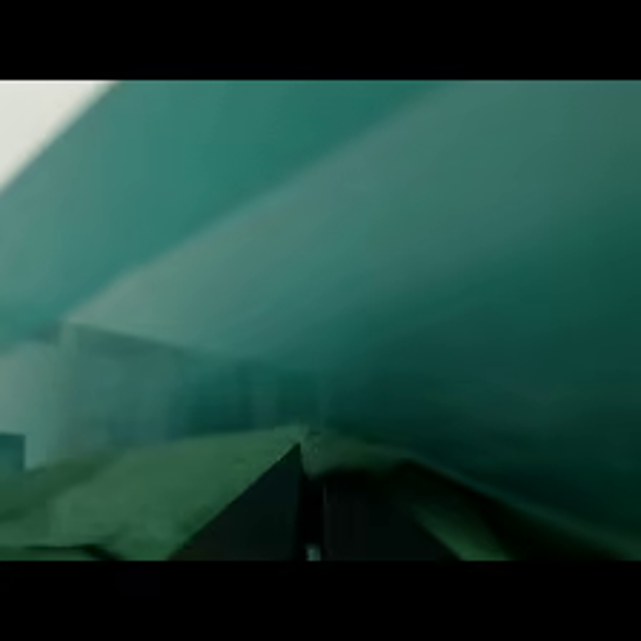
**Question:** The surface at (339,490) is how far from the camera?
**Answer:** 16.0 cm.

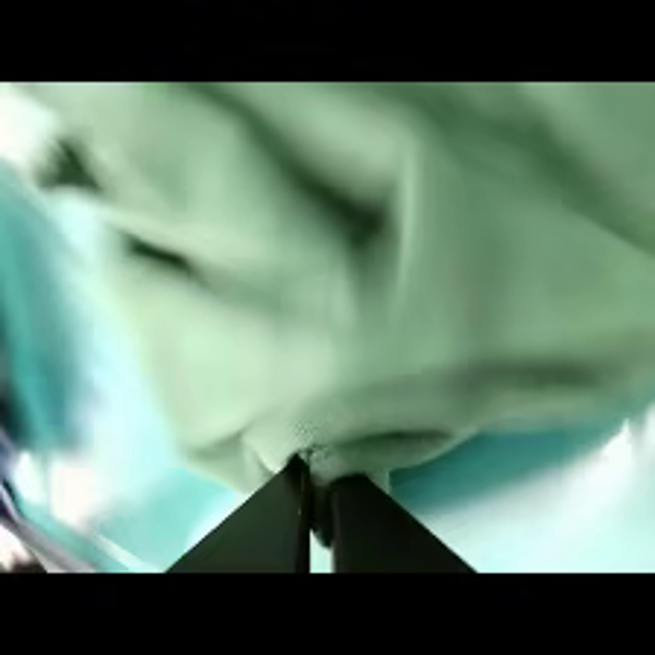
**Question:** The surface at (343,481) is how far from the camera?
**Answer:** 17.3 cm.

